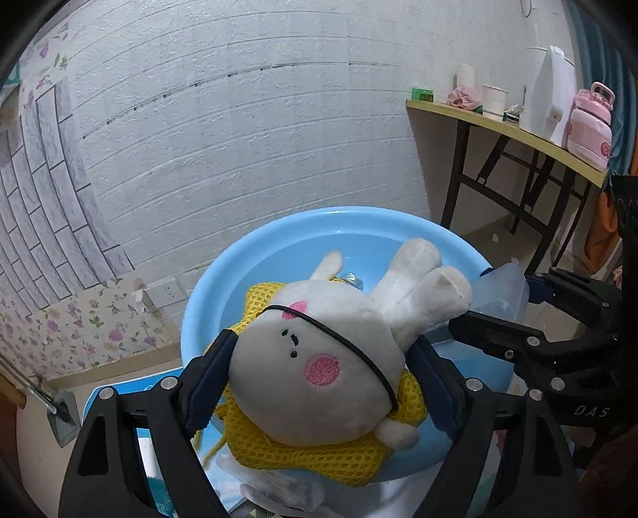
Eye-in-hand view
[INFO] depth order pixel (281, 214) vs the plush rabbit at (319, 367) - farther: Pixel (281, 214).
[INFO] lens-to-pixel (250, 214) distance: 619 millimeters.
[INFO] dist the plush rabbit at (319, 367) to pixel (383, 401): 30 millimeters.
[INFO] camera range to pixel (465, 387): 66 millimeters.
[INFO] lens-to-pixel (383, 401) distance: 82 millimeters.
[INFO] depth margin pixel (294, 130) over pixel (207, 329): 362 millimeters.
